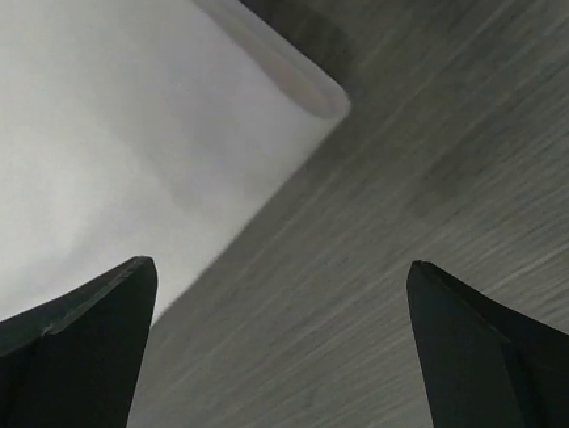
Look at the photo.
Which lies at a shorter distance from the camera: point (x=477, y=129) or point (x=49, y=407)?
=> point (x=49, y=407)
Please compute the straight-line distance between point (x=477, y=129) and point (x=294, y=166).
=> approx. 5.8 centimetres
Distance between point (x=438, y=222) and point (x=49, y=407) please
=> approx. 12.5 centimetres
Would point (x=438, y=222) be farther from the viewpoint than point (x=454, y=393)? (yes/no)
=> yes
